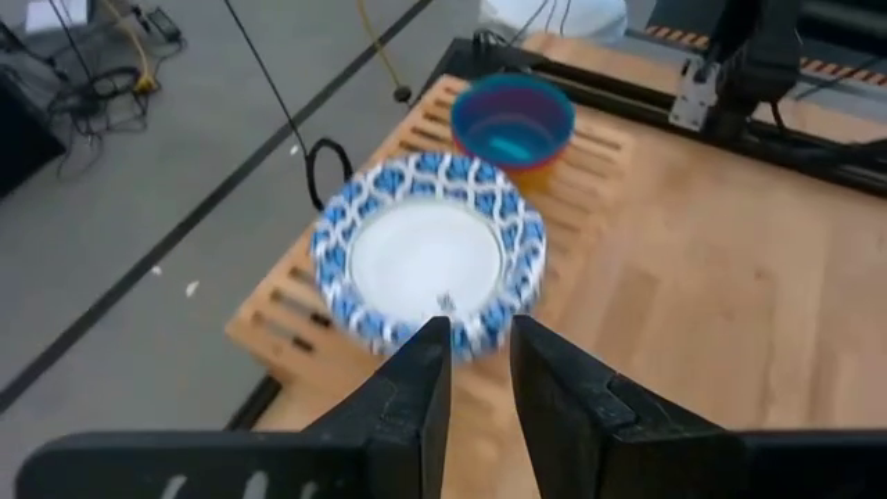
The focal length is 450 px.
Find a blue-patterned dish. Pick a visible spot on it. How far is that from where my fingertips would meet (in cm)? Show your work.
Where the fingertips would meet: pixel (488, 332), depth: about 11.0 cm
Blue-patterned dish: pixel (430, 237), depth: about 38.9 cm
Forward = object depth - fingertip depth = 38.9 - 11.0 = 27.9 cm
Right of the fingertips: about -2.5 cm
Down from the fingertips: about -3.3 cm
Distance = sqrt(forward^2 + right^2 + down^2) = sqrt(27.9^2 + (-2.5)^2 + (-3.3)^2) = 28.2 cm
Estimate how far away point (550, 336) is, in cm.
8.7
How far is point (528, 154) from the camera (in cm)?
43.8
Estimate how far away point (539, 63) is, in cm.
81.3
